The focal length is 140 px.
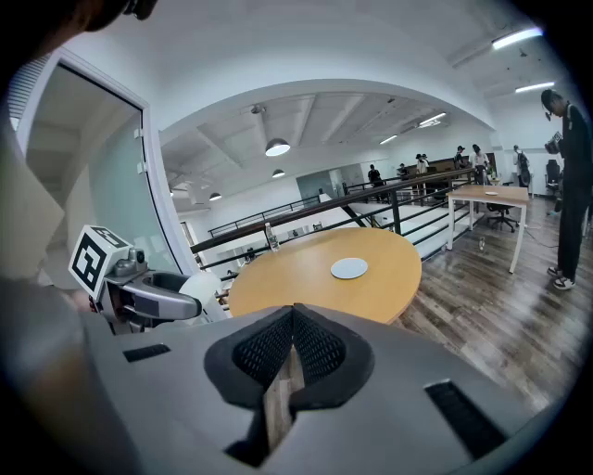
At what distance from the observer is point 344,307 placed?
390 mm

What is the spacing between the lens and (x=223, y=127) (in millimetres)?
3047

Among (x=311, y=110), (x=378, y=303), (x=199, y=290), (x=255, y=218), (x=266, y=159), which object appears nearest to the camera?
(x=199, y=290)

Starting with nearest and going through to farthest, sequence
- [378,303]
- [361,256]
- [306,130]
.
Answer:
[378,303] → [361,256] → [306,130]

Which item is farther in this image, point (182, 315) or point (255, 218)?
point (255, 218)

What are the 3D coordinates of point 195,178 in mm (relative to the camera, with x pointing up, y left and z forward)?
(1751, 3143, 3692)

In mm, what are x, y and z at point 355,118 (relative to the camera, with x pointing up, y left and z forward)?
(4490, -2301, 4267)

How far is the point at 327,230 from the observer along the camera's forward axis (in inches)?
48.52

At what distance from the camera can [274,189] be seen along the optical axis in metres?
6.700

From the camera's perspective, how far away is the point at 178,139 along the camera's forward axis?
2.508 meters

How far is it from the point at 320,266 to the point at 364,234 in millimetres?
423

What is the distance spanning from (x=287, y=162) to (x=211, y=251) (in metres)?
5.892

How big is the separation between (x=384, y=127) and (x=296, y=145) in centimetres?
436.8

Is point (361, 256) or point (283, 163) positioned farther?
point (283, 163)

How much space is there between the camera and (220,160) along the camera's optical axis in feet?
15.102

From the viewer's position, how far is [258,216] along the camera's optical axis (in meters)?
6.979

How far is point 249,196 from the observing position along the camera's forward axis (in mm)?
6601

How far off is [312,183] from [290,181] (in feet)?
3.785

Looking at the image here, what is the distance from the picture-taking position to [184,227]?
17.769ft

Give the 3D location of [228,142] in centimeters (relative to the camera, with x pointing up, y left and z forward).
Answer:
(301.7, 221.7, 386.0)

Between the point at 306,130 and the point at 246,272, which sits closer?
the point at 246,272

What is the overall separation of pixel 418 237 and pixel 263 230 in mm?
2119

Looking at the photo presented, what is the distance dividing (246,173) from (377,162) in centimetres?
723.4
